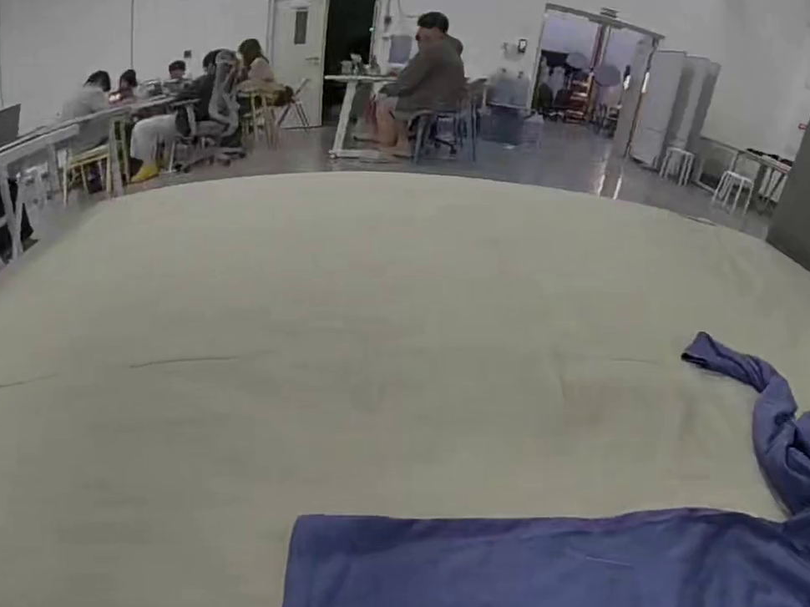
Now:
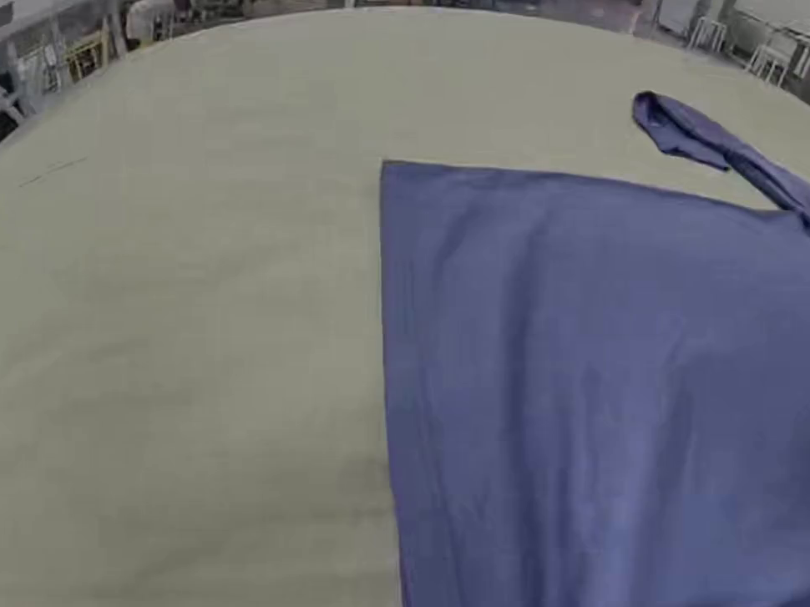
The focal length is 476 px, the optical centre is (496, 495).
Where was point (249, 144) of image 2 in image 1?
[161, 412]
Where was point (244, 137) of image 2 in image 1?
[159, 397]
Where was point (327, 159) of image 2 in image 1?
[233, 457]
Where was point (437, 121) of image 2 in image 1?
[361, 384]
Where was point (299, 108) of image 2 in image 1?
[221, 351]
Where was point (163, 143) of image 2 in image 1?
[86, 382]
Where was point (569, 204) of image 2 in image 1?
[492, 542]
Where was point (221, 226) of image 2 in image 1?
[119, 564]
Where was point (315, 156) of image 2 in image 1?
[221, 450]
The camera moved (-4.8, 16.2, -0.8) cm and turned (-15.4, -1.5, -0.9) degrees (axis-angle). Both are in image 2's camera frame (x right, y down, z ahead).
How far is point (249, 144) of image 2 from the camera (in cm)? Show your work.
Match in image 1: (161, 412)
Lens distortion: too large to triangulate
Depth ≈ 32.4 cm
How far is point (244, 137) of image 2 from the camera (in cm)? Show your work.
Match in image 1: (159, 397)
Lens distortion: too large to triangulate
Depth ≈ 33.1 cm
